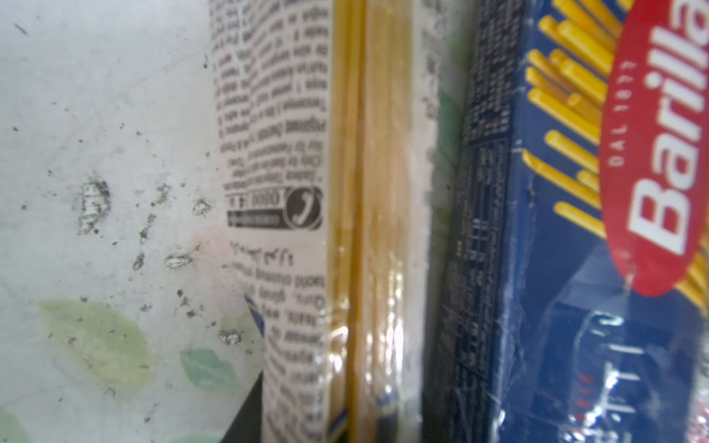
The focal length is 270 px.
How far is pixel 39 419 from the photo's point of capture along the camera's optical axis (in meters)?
0.09

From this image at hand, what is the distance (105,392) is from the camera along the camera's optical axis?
0.09m

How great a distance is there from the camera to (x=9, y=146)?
8.5 cm

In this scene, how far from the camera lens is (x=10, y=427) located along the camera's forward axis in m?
0.09

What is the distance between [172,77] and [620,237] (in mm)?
144

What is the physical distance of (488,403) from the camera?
82mm

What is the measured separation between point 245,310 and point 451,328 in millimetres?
74

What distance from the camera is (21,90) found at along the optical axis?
3.33 inches

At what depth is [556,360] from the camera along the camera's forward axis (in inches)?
3.06

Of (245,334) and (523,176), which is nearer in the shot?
(523,176)

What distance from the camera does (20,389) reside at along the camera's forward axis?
89 millimetres

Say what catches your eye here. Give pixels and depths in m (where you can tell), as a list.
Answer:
- clear spaghetti bag (292, 188)
- dark blue Barilla box (587, 229): 0.076 m

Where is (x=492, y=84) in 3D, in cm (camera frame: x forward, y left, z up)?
(8.8, -4.2, 4.0)

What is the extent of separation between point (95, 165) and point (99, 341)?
5.9cm

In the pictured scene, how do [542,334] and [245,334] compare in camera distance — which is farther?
[245,334]

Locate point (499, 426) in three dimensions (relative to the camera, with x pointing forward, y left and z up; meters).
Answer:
(0.081, -0.040, -0.053)
